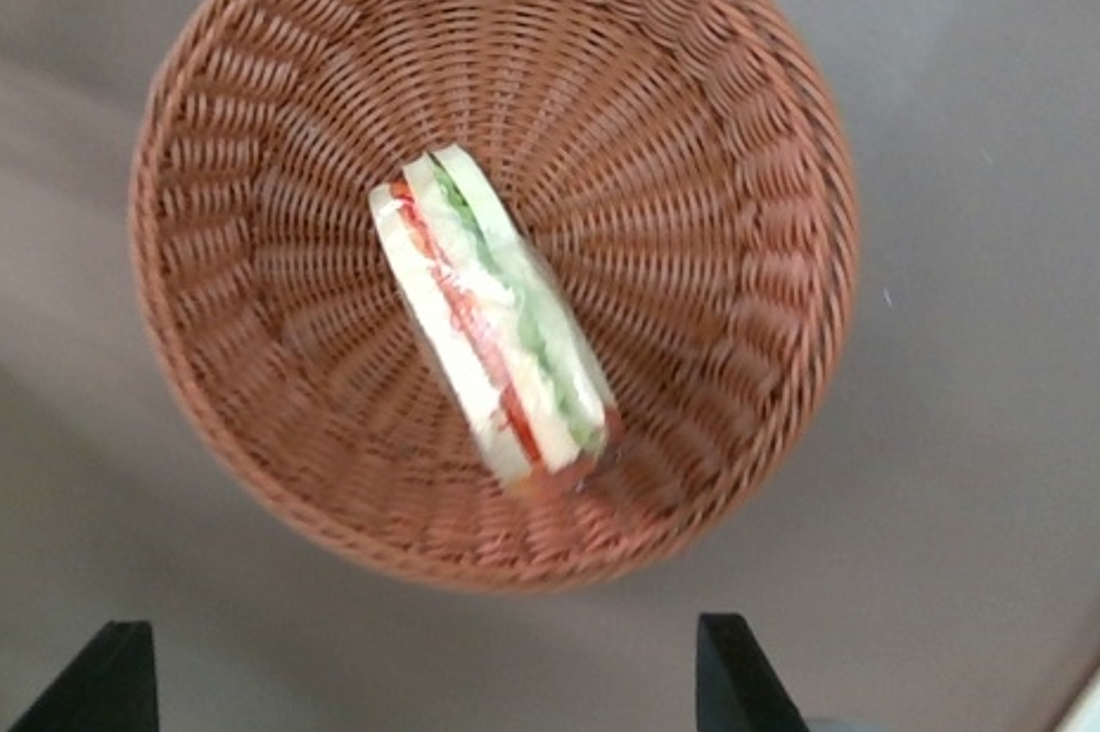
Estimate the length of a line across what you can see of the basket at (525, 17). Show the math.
Physical size: about 28.9 cm
Edge pixels: (133, 227), (854, 227)
Size in the image = 854 - 133 = 721 px
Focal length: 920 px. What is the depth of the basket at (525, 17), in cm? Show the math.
Depth = focal length * physical size / size in the image = 920 * 28.9 / 721 = 36.9 cm
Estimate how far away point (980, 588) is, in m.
0.431
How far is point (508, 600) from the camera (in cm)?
46.1
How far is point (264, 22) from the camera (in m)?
0.373
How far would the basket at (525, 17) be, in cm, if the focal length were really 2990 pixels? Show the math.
Depth = focal length * physical size / size in the image = 2990 * 28.9 / 721 = 119.8 cm
